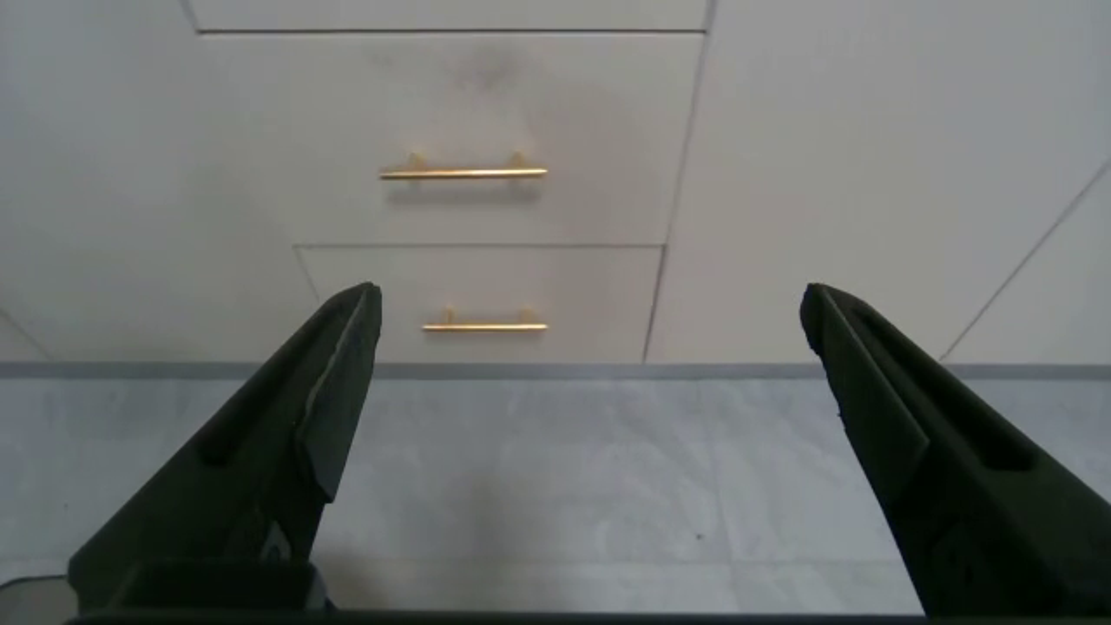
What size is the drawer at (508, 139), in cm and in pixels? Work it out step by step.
True span ≈ 41.4 cm
Edges: (236, 139), (683, 139)
Span in pixels = 683 − 236 = 447 px
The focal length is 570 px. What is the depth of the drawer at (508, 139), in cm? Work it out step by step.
Depth = focal length × true span / span in pixels = 570 × 41.4 / 447 = 52.8 cm
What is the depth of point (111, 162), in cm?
54.1
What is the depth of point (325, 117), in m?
0.505
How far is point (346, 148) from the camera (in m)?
0.530
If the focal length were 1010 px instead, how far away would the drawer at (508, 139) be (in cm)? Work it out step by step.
Depth = focal length × true span / span in pixels = 1010 × 41.4 / 447 = 93.5 cm
